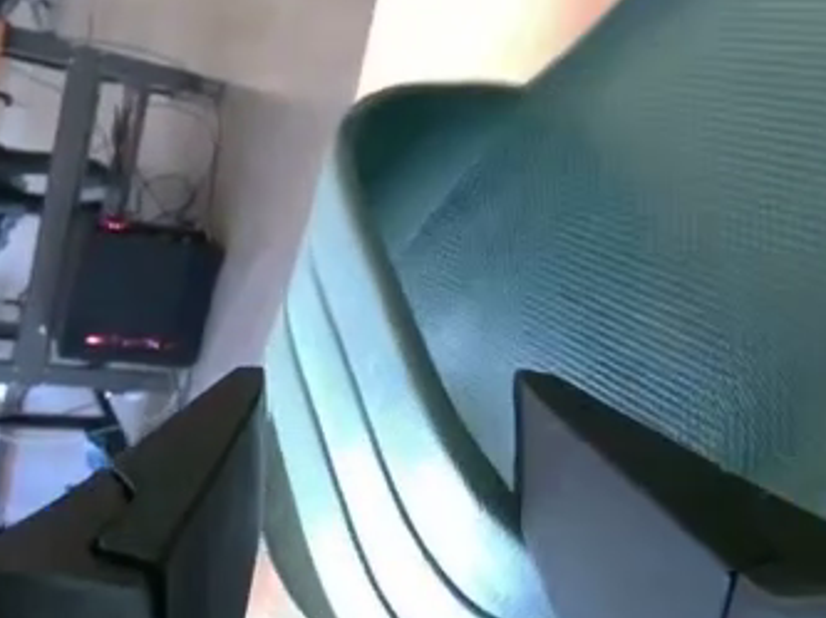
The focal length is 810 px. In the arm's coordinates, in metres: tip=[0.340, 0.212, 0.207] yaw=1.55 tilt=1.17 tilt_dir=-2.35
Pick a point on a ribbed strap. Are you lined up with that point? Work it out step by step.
Ribbed strap: pixel (395, 435)
Going straight down, the gripper lands at: (449, 415)
Gap right in the picture: about -0.013 m
Gap up in the picture: about -0.001 m
Picture right, in the arm's axes = (cos(yaw), sin(yaw)) = (cos(1.55), sin(1.55)) = (0.021, 1.000)
Picture up, in the arm's axes = (-sin(yaw), cos(yaw)) = (-1.000, 0.021)
Move = gap right * picture right + gap up * picture up = -0.013 * (0.021, 1.000) + (-0.001) * (-1.000, 0.021) = (0.001, -0.013) m
Goal = tip + move = (0.340, 0.212) + (0.001, -0.013) = (0.341, 0.199) m
Distance to move = sqrt(0.001^2 + (-0.013)^2) = 0.013 m
Lined up (within 0.02 m)? 0.013 < 0.02, so yes
